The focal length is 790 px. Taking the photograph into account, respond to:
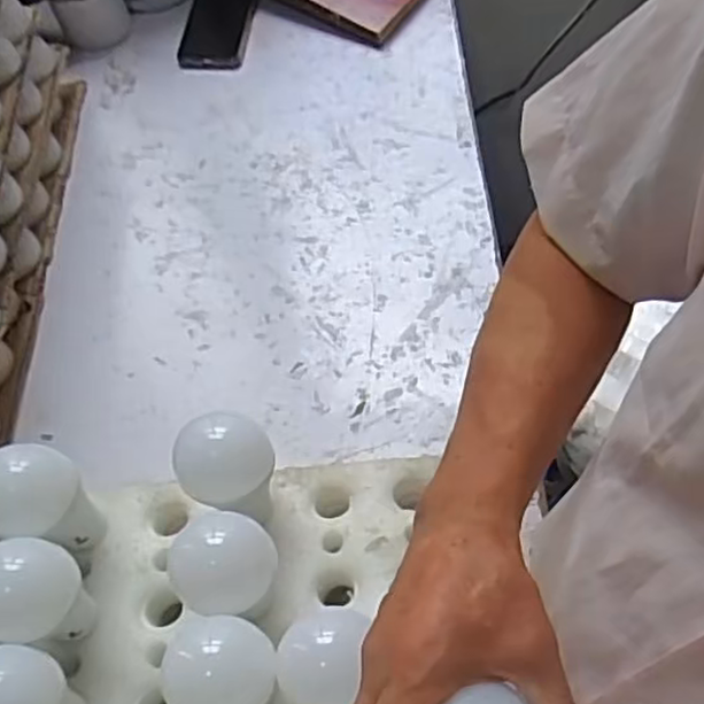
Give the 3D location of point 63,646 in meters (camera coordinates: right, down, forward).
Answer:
(-0.199, 0.205, 0.559)

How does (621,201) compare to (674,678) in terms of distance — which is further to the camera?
(621,201)

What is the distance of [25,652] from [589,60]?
46.7 centimetres

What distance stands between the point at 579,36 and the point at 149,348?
27.39 inches

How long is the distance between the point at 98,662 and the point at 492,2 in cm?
101.8

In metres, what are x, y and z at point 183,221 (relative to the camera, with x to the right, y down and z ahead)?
(-0.173, -0.134, 0.890)

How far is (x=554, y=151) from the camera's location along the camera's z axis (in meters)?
0.42

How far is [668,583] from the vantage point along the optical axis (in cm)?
32.0

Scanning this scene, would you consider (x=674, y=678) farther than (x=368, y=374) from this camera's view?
No

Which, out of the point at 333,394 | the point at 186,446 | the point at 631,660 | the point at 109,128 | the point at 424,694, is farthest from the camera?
the point at 109,128

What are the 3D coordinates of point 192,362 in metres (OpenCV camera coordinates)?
(-0.149, 0.013, 0.788)

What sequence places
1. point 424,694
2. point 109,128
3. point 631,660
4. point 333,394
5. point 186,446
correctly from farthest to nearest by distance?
point 109,128 > point 333,394 > point 186,446 > point 631,660 > point 424,694

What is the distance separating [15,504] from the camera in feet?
1.77

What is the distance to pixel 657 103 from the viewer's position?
1.149 feet

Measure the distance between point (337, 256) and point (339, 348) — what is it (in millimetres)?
112

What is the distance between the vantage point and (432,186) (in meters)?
0.88

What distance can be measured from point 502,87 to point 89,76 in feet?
1.93

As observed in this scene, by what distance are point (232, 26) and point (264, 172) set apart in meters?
0.33

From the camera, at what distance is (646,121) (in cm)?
35.8

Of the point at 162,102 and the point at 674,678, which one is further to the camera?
the point at 162,102

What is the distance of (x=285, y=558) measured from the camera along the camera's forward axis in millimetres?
571

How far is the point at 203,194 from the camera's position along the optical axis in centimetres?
90.6

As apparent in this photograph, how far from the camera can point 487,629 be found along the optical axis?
324mm
